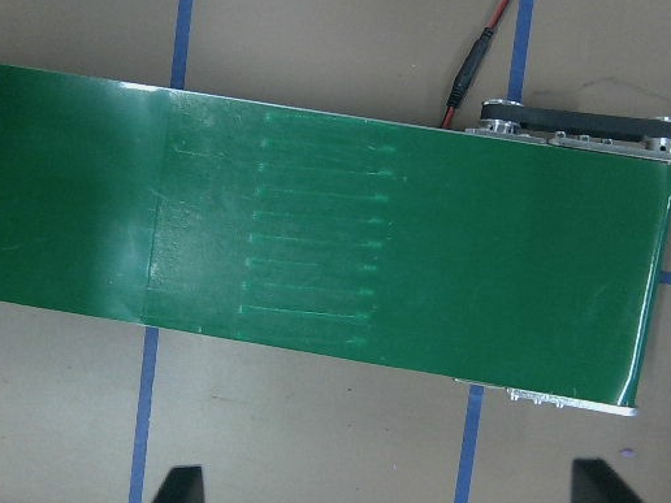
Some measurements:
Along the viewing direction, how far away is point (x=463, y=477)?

approximately 44.7 cm

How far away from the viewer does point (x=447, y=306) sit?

approximately 37.2 cm

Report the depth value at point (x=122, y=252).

approximately 38.3 cm

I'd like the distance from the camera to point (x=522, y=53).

approximately 42.4 cm

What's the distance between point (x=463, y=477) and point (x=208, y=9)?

approximately 39.2 cm

